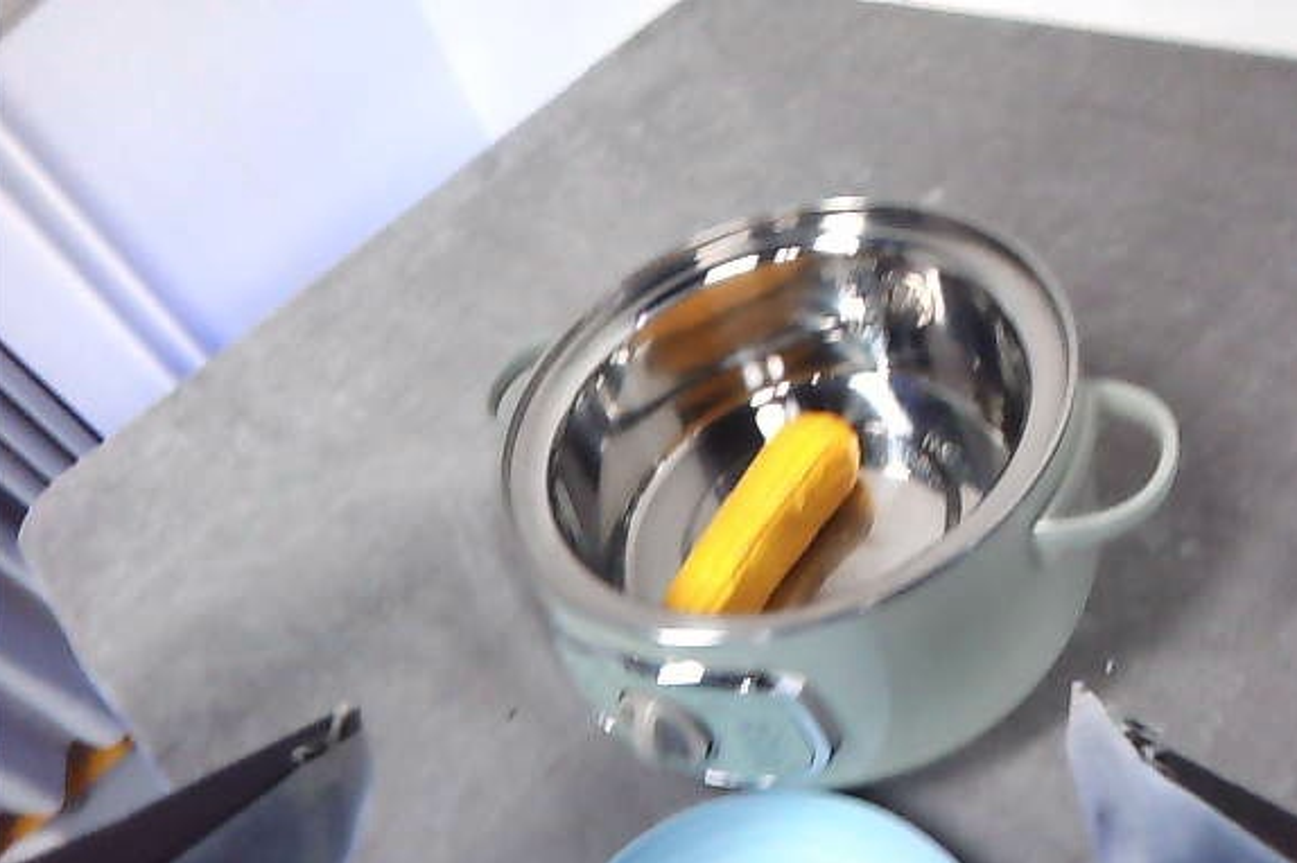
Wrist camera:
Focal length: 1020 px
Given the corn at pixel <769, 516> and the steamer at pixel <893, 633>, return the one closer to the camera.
the steamer
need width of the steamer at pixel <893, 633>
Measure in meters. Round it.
0.24 m
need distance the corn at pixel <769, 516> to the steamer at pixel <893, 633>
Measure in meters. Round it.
0.11 m
